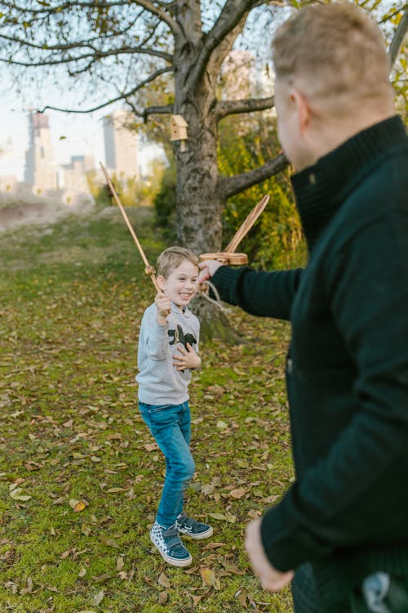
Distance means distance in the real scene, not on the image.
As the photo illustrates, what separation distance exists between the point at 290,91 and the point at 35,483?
12.8 feet

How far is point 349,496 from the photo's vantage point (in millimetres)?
1011

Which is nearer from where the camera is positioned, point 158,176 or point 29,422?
point 29,422

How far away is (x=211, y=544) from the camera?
3.58 metres

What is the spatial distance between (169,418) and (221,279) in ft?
4.61

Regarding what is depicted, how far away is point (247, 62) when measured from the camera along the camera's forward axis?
30.8ft

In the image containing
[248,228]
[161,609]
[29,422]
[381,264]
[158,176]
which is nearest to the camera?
[381,264]

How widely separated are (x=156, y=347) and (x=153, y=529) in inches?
49.1

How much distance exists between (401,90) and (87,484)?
15.4 feet

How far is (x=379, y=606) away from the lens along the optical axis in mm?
1143

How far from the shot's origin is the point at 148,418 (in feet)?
10.5

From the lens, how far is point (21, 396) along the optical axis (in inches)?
239

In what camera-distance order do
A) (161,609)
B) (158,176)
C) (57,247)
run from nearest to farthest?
1. (161,609)
2. (57,247)
3. (158,176)

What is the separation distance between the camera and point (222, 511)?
3.95m

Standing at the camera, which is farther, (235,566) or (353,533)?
(235,566)

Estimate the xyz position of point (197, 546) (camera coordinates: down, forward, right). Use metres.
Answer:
(1.48, 3.58, -0.04)

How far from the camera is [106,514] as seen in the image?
3.94 m

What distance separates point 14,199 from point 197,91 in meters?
12.8

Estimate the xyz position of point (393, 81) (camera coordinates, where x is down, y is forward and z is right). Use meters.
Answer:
(-2.29, 5.91, 1.93)

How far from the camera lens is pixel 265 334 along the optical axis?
8.54m

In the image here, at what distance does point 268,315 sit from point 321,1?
4.12m

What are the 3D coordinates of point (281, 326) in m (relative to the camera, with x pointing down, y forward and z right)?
(0.31, 9.06, 1.22)

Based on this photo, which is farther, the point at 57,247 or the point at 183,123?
the point at 57,247
